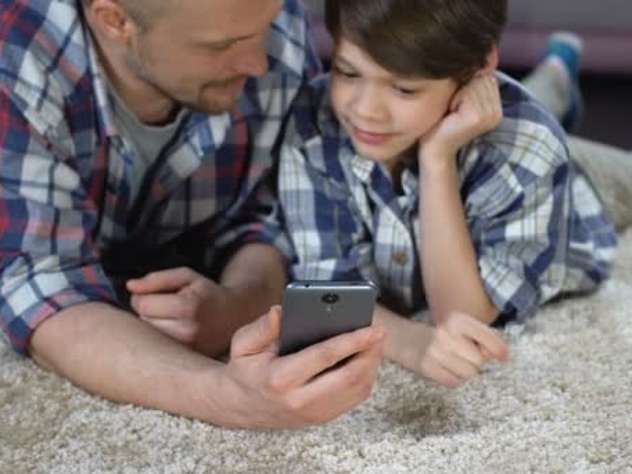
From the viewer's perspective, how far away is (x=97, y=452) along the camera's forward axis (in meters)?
0.99

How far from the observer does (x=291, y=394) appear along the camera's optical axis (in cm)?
93

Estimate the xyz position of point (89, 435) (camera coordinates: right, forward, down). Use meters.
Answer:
(-0.21, 1.02, 0.19)

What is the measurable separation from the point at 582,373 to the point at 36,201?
0.59 m

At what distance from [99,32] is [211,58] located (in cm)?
13

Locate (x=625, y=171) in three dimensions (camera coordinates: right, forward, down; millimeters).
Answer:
(443, 1556, -94)

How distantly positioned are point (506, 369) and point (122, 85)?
526 mm

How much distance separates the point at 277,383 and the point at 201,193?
448 millimetres

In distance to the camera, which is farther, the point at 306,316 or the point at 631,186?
the point at 631,186

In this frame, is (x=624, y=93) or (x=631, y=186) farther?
(x=624, y=93)

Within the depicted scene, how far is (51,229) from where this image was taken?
1135mm

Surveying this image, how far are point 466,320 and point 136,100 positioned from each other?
1.51 feet

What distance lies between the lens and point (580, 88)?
257 cm

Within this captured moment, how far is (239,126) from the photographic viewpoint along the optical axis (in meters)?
1.30

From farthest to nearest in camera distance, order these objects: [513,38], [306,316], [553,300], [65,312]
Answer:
[513,38] → [553,300] → [65,312] → [306,316]

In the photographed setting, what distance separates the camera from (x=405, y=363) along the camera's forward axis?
1160 millimetres

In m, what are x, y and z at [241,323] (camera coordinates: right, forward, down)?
(-0.08, 1.21, 0.10)

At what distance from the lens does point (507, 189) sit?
1.20 meters

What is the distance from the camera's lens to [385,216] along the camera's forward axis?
4.08 ft

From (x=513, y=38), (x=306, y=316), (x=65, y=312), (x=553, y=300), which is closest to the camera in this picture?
(x=306, y=316)

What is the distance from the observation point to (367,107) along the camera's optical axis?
44.9 inches

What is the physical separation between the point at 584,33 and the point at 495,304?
1422mm
